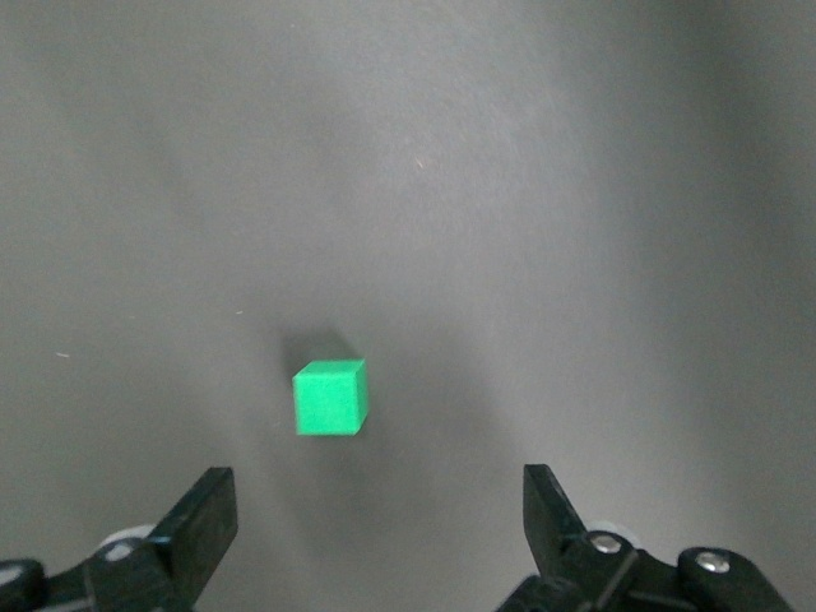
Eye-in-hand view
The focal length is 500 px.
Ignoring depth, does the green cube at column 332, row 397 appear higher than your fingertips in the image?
yes
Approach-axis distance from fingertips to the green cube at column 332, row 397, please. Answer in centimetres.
roughly 11.7 centimetres
